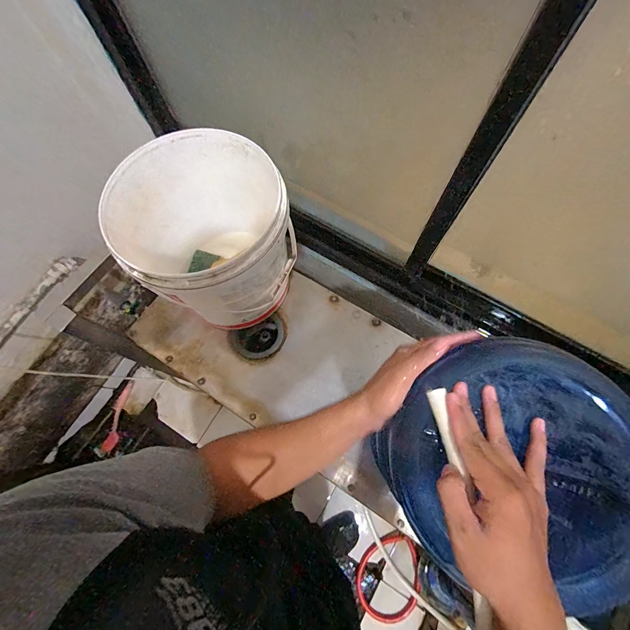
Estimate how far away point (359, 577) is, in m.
1.168
